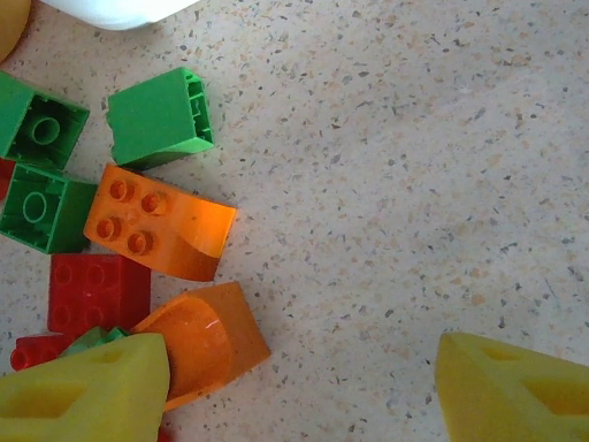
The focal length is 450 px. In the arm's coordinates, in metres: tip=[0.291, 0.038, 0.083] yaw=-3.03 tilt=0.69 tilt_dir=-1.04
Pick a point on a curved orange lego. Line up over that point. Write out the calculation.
Curved orange lego: at (214, 340)
Where the gripper would land: (364, 315)
Gap right in the image ≈ -0.045 m
Gap up in the image ≈ -0.006 m
Image right, in the arm's axes = (cos(yaw), sin(yaw)) = (cos(-3.03), sin(-3.03)) = (-0.994, -0.111)
Image up, in the arm's axes = (-sin(yaw), cos(yaw)) = (0.111, -0.994)
Move = gap right × image right + gap up × image up = -0.045 × (-0.994, -0.111) + (-0.006) × (0.111, -0.994) = (0.044, 0.011) m
New position = tip + move = (0.291, 0.038) + (0.044, 0.011) = (0.335, 0.049) m
Distance to move = √(0.044² + 0.011²) = 0.045 m
Lined up before the move (within 0.02 m)? 0.045 ≥ 0.02, so no
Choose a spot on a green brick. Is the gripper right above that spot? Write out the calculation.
Green brick: at (158, 117)
Where the gripper would land: (364, 315)
Gap right in the image ≈ -0.077 m
Gap up in the image ≈ 0.077 m
Image right, in the arm's axes = (cos(yaw), sin(yaw)) = (cos(-3.03), sin(-3.03)) = (-0.994, -0.111)
Image up, in the arm's axes = (-sin(yaw), cos(yaw)) = (0.111, -0.994)
Move = gap right × image right + gap up × image up = -0.077 × (-0.994, -0.111) + 0.077 × (0.111, -0.994) = (0.085, -0.068) m
New position = tip + move = (0.291, 0.038) + (0.085, -0.068) = (0.376, -0.030) m
Distance to move = √(0.085² + (-0.068)²) = 0.109 m
Lined up (within 0.02 m)? 0.109 ≥ 0.02, so no
